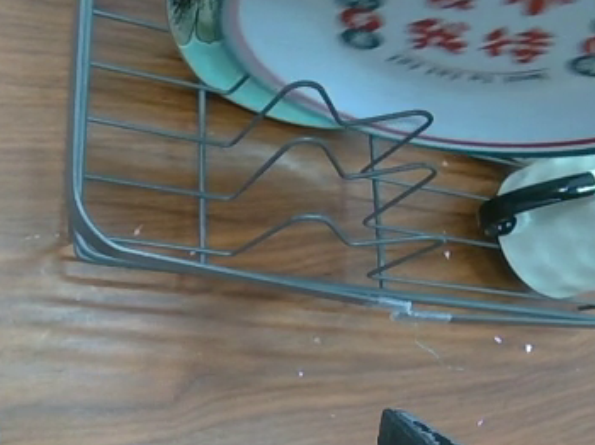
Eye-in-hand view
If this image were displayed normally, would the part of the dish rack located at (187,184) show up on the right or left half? left
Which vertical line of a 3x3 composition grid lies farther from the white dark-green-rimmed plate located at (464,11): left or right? left
